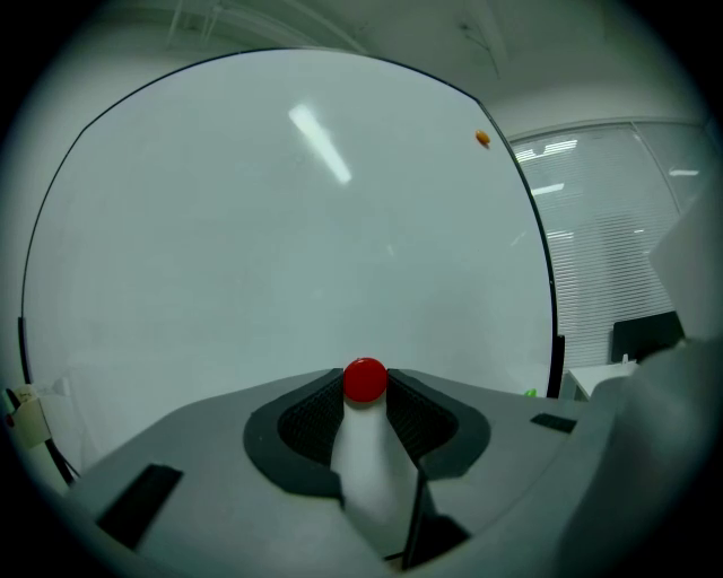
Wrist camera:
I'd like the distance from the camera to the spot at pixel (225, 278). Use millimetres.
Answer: It's 93 mm away.
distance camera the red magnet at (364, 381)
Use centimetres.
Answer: That's 9.8 cm.
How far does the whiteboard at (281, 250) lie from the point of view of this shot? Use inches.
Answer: The depth is 4.1 in.
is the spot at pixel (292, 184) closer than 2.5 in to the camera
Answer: no
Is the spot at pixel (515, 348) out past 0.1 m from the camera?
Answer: yes
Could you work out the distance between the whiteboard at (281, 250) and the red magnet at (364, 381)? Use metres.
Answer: Approximately 0.099 m.
